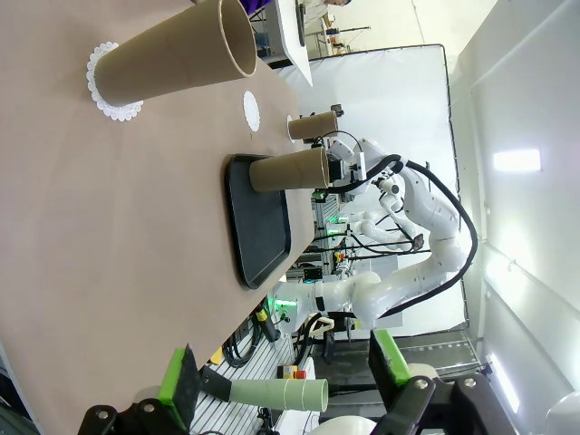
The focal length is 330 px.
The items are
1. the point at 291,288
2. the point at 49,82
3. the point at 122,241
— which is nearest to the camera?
the point at 49,82

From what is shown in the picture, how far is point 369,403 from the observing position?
3.289 m

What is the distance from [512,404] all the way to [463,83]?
3.911 metres

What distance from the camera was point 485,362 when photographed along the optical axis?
11.934 ft

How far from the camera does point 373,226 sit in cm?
277.9

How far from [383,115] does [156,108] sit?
3533 mm

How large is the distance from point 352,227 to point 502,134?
1959 mm

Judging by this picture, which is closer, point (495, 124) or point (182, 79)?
point (182, 79)

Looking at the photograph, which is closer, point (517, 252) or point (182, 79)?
point (182, 79)

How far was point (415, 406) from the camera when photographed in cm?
7.9

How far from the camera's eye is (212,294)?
0.510 metres

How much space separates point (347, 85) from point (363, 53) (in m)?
0.459

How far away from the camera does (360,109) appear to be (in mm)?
3516

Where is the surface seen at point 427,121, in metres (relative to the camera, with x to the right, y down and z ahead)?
(1.648, -1.183, 3.421)

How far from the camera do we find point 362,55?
3.394 metres

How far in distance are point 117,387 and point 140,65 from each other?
0.319m

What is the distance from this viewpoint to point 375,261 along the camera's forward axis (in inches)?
123.31

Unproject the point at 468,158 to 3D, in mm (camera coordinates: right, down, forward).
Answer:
(2367, -851, 3702)

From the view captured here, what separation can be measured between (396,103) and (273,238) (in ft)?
10.601

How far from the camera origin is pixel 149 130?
14.57 inches

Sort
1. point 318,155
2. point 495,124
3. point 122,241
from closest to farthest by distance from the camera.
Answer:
point 122,241 < point 318,155 < point 495,124

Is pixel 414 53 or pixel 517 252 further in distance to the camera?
pixel 414 53

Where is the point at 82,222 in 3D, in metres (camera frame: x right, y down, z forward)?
(-0.188, -0.002, 0.267)
